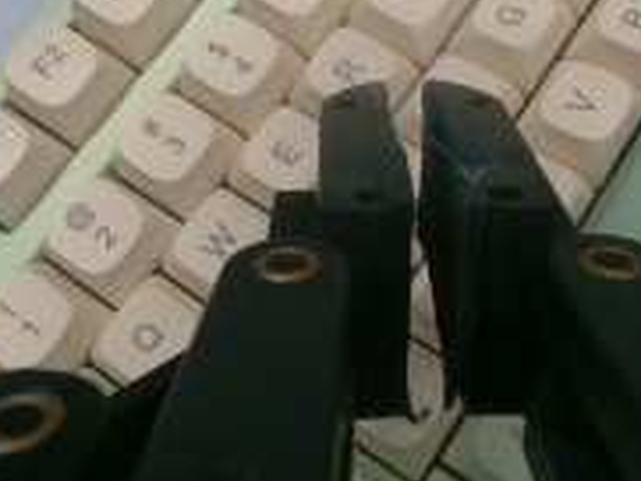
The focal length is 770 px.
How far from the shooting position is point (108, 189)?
13.1 centimetres

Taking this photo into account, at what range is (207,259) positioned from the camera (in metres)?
0.13

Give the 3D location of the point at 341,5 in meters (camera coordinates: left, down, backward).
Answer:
(-0.004, -0.044, -0.140)

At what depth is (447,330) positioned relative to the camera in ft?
0.29

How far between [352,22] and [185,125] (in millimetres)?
36

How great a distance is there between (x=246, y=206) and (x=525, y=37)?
0.185 ft

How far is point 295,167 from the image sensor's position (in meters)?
0.13

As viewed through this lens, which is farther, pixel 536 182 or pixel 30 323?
pixel 30 323

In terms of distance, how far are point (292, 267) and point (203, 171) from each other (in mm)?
58

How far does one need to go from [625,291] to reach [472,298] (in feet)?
0.06

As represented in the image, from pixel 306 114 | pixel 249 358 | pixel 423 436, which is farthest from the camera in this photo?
pixel 306 114

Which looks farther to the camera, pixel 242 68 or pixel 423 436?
pixel 242 68

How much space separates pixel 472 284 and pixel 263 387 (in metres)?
0.03

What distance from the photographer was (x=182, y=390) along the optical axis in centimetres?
6.2

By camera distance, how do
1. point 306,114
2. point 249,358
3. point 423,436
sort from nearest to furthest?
point 249,358, point 423,436, point 306,114

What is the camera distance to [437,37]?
0.447 ft

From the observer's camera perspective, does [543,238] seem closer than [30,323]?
Yes

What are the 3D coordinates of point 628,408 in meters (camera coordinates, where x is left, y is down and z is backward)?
(-0.024, 0.013, -0.060)

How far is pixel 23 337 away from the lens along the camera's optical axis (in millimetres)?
126

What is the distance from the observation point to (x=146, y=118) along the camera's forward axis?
134 mm

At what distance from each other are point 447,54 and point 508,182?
56 millimetres

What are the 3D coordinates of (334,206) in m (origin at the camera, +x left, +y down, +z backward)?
(-0.002, -0.004, -0.082)

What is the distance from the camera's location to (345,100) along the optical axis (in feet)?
0.34
